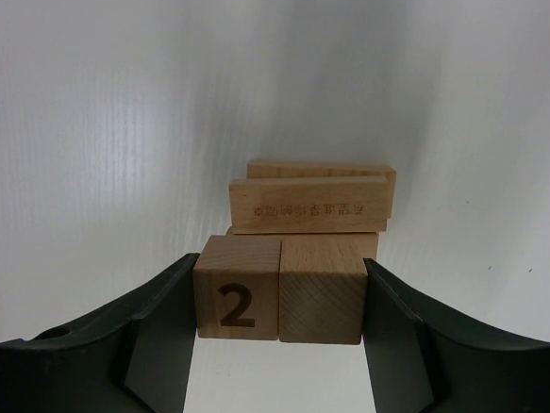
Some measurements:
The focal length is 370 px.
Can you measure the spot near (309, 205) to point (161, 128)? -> Around 0.088 m.
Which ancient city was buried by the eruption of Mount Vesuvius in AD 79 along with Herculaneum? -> Pompeii
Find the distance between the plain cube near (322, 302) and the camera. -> The camera is 0.128 m from the plain cube near (322, 302).
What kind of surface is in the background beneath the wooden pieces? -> A plain, pale whitish surface
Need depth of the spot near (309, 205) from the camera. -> It's roughly 0.179 m from the lens.
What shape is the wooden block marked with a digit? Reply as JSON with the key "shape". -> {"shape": "cube"}
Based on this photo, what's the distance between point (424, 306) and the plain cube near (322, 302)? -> Approximately 0.042 m.
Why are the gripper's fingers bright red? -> The gripper's fingers aren't red; they are black.
